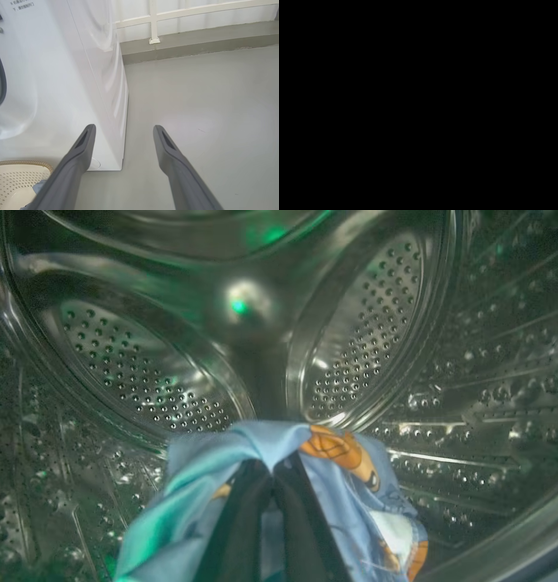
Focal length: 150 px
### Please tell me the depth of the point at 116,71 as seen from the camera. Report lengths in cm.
About 49.1 cm

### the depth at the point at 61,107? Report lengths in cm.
About 25.5 cm

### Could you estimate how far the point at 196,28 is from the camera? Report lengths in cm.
About 111.7 cm

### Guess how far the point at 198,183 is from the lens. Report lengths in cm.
About 6.5 cm

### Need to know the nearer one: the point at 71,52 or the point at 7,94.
The point at 71,52

